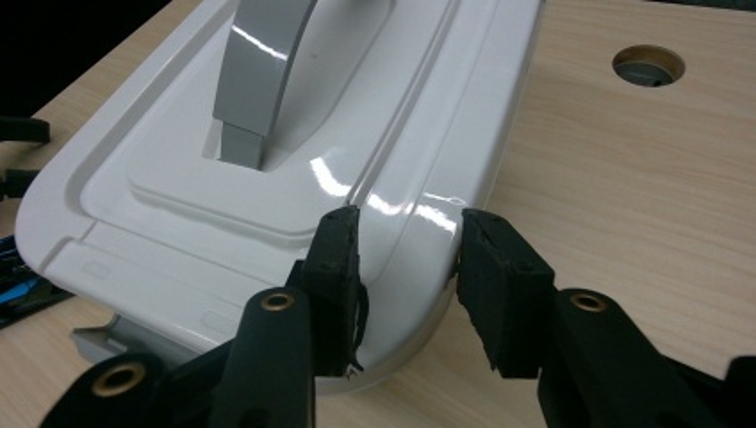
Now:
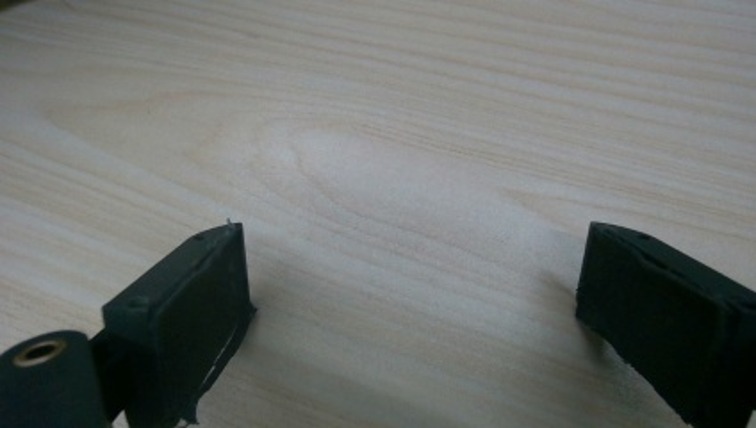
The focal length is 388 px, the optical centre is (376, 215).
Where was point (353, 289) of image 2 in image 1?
out of view
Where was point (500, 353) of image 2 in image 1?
out of view
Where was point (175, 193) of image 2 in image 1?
out of view
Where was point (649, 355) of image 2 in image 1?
on the gripper
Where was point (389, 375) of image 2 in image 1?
out of view
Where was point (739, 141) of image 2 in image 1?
out of view
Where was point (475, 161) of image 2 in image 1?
out of view
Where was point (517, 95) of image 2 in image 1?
out of view
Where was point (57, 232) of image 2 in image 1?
out of view
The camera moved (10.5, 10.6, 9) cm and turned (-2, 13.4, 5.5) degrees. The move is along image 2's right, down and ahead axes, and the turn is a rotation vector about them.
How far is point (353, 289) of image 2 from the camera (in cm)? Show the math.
Match in image 1: out of view, so can't triangulate
Depth by eye ≈ 10.3 cm
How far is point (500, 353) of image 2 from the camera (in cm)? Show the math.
Match in image 1: out of view, so can't triangulate
Depth by eye ≈ 9.4 cm
